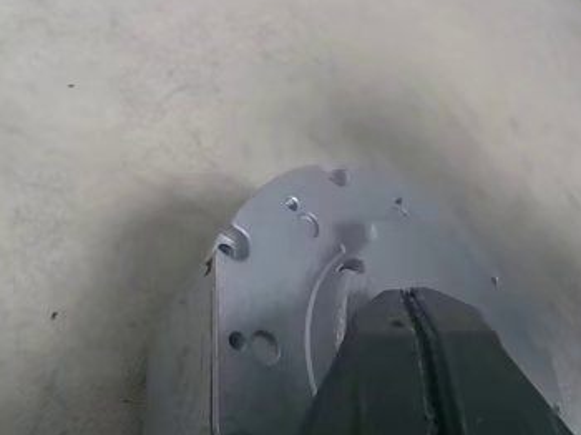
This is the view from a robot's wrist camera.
the point at (x=128, y=34) camera range ... 17cm
distance to the point at (x=100, y=213) minus distance to the point at (x=266, y=334) ... 3cm
the point at (x=160, y=367) distance from viewpoint ... 11cm
camera depth of the point at (x=371, y=266) ... 12cm
